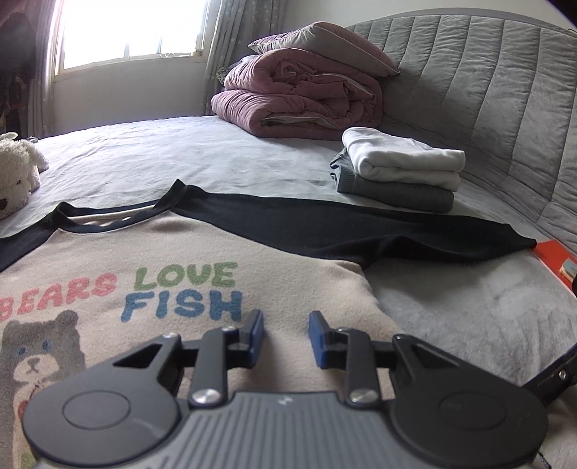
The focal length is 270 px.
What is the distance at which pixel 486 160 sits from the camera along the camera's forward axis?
0.545 meters

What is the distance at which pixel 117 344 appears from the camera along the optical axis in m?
0.125

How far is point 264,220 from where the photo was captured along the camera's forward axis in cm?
26.5

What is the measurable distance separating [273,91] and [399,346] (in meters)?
0.839

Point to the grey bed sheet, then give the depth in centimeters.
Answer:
[468, 307], 19.0 centimeters

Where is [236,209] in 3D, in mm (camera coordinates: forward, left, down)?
(277, 50, -47)

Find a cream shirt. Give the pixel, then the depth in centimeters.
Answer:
[180,252], 20.7 centimeters

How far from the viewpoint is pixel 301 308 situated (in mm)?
168

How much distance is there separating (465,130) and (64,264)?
2.923 ft

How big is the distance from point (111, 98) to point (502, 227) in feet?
8.435

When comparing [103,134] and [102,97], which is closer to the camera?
[103,134]

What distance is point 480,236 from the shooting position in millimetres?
311

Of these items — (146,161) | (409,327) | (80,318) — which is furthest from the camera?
(146,161)

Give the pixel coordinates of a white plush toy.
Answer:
[18, 173]

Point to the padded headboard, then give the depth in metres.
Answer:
[486,90], 0.499 metres

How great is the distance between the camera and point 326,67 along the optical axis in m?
0.735

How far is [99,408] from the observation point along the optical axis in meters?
0.047

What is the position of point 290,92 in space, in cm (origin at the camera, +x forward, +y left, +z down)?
(73.4, -2.0, -50.4)

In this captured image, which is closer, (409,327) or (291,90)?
(409,327)

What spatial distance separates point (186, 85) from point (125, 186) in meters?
2.118

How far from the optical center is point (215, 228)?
0.241 metres
